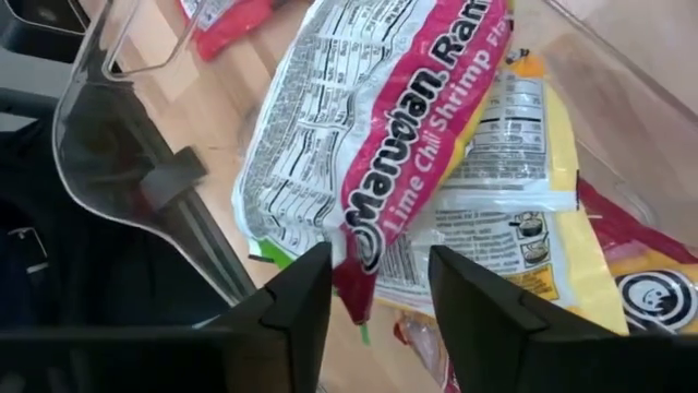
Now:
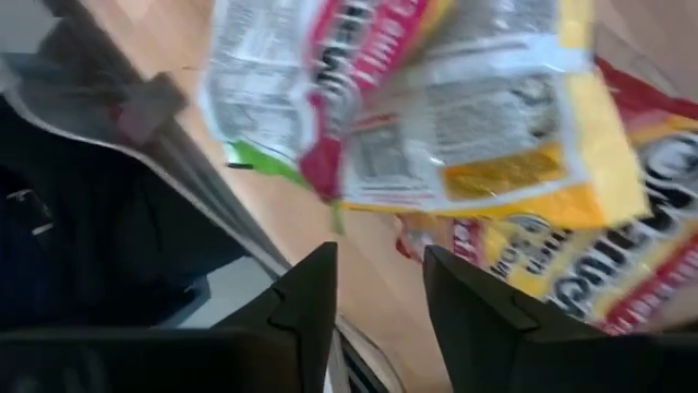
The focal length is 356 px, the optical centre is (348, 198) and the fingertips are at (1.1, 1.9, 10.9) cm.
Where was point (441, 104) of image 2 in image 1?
[447, 226]
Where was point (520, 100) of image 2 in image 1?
[517, 232]
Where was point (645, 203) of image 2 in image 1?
[625, 327]
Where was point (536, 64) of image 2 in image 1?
[530, 204]
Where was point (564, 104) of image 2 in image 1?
[554, 237]
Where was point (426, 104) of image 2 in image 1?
[434, 225]
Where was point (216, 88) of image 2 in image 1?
[251, 199]
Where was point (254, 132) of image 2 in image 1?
[282, 237]
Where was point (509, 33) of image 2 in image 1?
[508, 175]
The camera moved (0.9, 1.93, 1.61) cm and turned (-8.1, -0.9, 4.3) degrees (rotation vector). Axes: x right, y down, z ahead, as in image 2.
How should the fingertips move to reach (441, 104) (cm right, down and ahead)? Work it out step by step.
In image 1: (447, 226)
Lens distortion: small
Corrected for the turn = (447, 226) rotated by (8.1, 0.9, -4.3) degrees = (453, 168)
Parallax in y = 168 - 104 = 64 px
Pixels from centre = 168 - 198 = -30 px
Depth = (focal length × move down - pixels from centre × move ahead) / parallax = (356 × 1.93 - (-30) × 1.61) / 64 = (687.08 - (-48.3)) / 64 = 735.38 / 64 = 11.5 cm
Right of the camera = (x - centre x) × depth / focal length = (441 - 348) × 11.5 / 356 = 3.0 cm
Down from the camera = (y - centre y) × depth / focal length = (104 - 198) × 11.5 / 356 = -3.0 cm
Offset = (right, down, depth) - fingertips = (3.0, -3.0, 11.5) - (1.1, 1.9, 10.9) = (1.9, -4.9, 0.6) cm
Would the fingertips close on that exact spot? no
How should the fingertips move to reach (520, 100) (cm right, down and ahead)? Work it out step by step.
In image 1: (517, 232)
Lens distortion: small
Corrected for the turn = (517, 232) rotated by (8.1, 0.9, -4.3) degrees = (524, 169)
Parallax in y = 169 - 100 = 69 px
Pixels from centre = 169 - 198 = -29 px
Depth = (focal length × move down - pixels from centre × move ahead) / parallax = (356 × 1.93 - (-29) × 1.61) / 69 = (687.08 - (-46.69)) / 69 = 733.77 / 69 = 10.6 cm
Right of the camera = (x - centre x) × depth / focal length = (520 - 348) × 10.6 / 356 = 5.1 cm
Down from the camera = (y - centre y) × depth / focal length = (100 - 198) × 10.6 / 356 = -2.9 cm
Offset = (right, down, depth) - fingertips = (5.1, -2.9, 10.6) - (1.1, 1.9, 10.9) = (4.0, -4.8, -0.3) cm
Would the fingertips close on that exact spot? no
